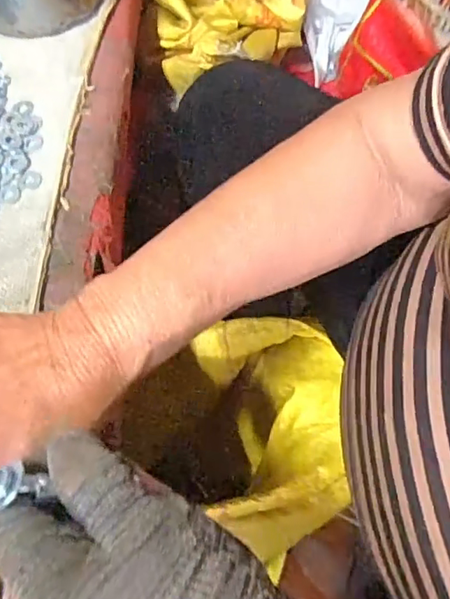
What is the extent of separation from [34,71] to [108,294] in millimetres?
282

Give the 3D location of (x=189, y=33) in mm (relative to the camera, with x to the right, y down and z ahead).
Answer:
(-41, -303, 556)

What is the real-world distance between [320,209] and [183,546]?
0.18 meters

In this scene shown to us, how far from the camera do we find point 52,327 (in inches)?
11.15

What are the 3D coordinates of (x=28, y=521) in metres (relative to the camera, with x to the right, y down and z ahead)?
(-0.076, 0.082, 0.219)

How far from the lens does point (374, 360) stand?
1.220ft

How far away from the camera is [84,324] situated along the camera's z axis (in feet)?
0.91

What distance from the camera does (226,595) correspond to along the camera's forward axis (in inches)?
8.25

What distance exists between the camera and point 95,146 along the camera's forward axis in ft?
1.34

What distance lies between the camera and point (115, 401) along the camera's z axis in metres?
0.28

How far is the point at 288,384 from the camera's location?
0.50 meters

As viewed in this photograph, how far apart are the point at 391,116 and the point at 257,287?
12.2cm

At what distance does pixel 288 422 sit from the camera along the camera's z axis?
480mm

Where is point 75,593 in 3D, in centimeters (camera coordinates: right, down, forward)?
(-5.3, 9.9, 20.4)

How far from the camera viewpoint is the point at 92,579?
205mm

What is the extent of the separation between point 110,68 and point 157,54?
15.0 centimetres

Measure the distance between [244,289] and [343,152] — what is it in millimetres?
100

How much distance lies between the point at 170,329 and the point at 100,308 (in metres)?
0.04
